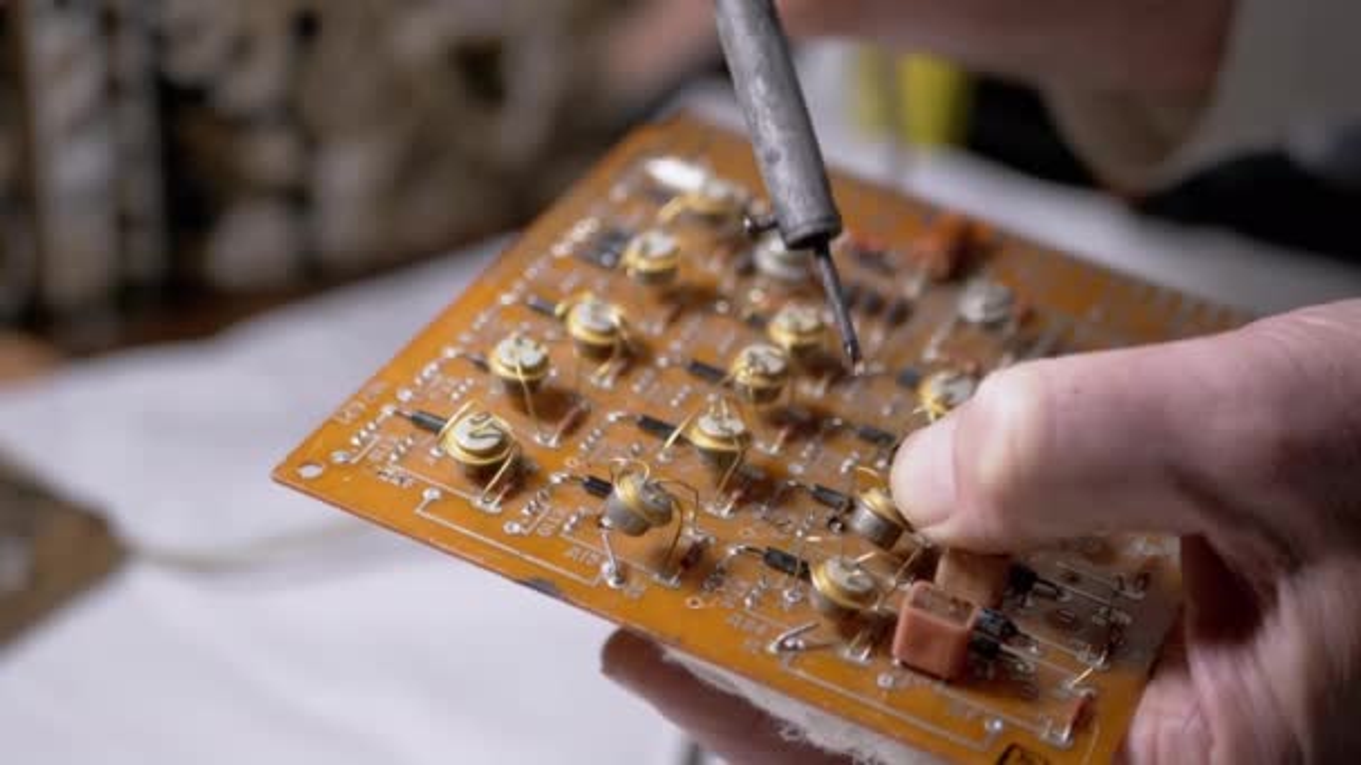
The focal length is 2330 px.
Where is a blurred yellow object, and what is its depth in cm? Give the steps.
Pixel: (912, 97)
Edge pixels: (856, 77), (968, 117)
Size in pixels = sqrt((968 - 856)**2 + (117 - 77)**2) = 119 px
Actual size ~ 2.8 cm
Distance = focal length * actual size / size in pixels = 2330 * 2.8 / 119 = 54.8 cm
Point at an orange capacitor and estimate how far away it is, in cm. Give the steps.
Pixel: (934, 631)
Edge pixels: (923, 580), (943, 678)
Size in pixels = sqrt((943 - 923)**2 + (678 - 580)**2) = 100 px
Actual size ~ 1.3 cm
Distance = focal length * actual size / size in pixels = 2330 * 1.3 / 100 = 30.3 cm
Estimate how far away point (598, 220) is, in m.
0.367
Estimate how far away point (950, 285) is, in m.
0.370
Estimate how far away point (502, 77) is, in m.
0.568
